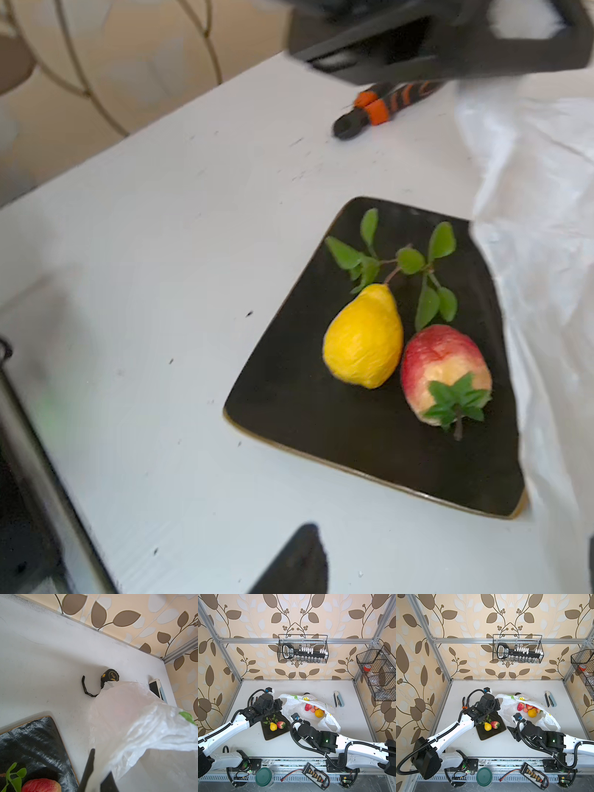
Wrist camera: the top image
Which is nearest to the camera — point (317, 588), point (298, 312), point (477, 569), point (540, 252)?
point (317, 588)

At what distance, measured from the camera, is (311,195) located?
481mm

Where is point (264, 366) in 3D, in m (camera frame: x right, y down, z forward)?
(-0.018, 0.044, 0.371)

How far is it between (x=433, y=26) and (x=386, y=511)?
0.266m

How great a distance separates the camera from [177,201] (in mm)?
526

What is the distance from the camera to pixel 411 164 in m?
0.466

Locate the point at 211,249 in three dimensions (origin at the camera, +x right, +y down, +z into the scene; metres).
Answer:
(-0.067, -0.041, 0.479)

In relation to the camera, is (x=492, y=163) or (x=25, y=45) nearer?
(x=492, y=163)

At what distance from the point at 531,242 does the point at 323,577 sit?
0.144 meters

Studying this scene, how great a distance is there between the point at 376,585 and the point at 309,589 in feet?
0.761

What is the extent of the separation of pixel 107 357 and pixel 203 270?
91 mm

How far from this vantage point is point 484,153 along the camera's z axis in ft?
0.542

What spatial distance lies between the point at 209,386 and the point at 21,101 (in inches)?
15.33

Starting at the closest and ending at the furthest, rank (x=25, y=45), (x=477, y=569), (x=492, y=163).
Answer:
(x=492, y=163) < (x=477, y=569) < (x=25, y=45)

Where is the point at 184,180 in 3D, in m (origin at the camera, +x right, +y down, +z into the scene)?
(-0.100, -0.109, 0.540)

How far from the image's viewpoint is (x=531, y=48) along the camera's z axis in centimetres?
14.9

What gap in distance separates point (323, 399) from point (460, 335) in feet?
0.332

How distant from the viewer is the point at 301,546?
9.0 centimetres

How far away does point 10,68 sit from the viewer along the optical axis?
59.0 centimetres

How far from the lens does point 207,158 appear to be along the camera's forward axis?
551 millimetres

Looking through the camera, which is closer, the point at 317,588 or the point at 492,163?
the point at 317,588

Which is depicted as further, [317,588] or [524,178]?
[524,178]

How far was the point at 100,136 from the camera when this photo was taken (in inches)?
26.31
